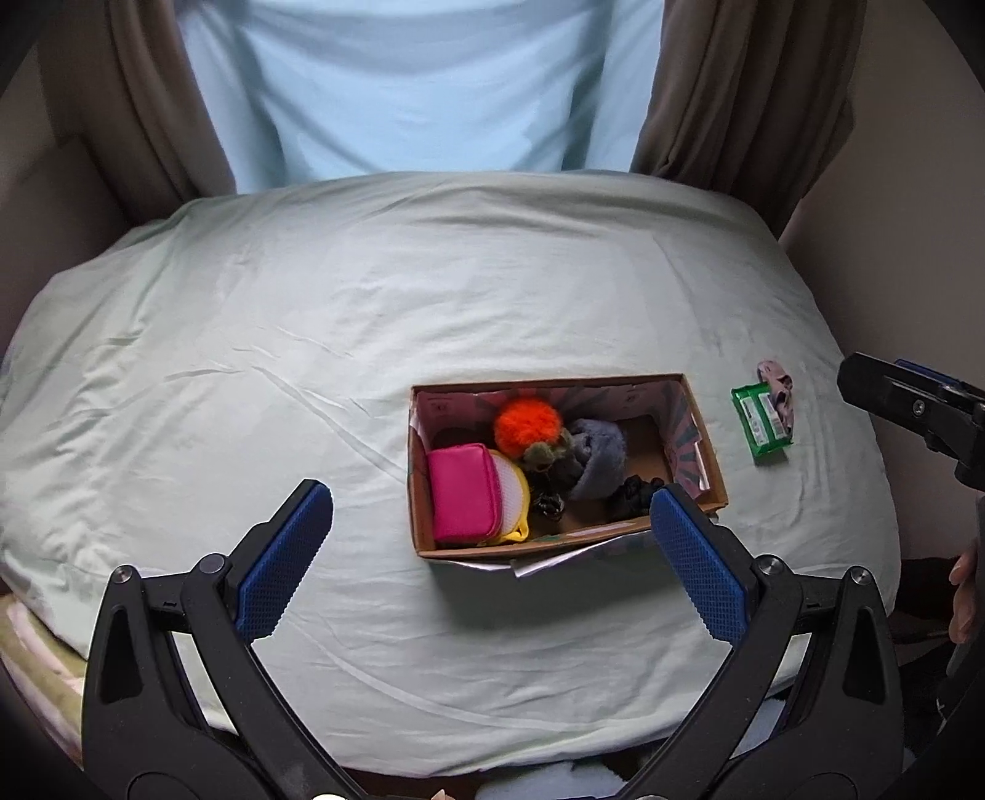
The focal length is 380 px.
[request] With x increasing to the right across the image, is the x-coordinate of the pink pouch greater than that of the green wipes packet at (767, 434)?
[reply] no
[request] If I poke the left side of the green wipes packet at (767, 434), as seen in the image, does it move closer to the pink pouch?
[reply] no
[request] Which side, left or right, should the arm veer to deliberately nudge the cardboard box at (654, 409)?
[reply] right
